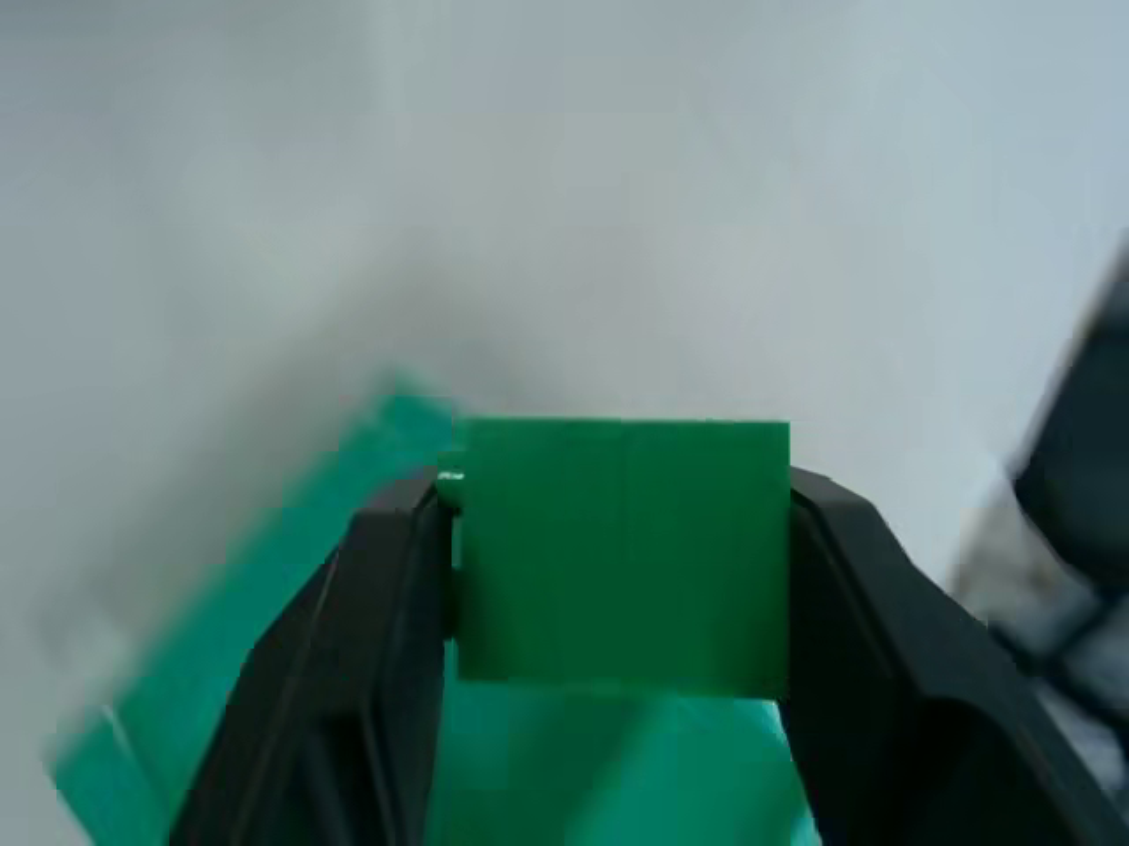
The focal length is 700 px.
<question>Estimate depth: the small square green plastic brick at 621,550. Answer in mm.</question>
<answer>About 82 mm.</answer>
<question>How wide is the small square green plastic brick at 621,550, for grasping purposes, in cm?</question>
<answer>About 3.8 cm.</answer>
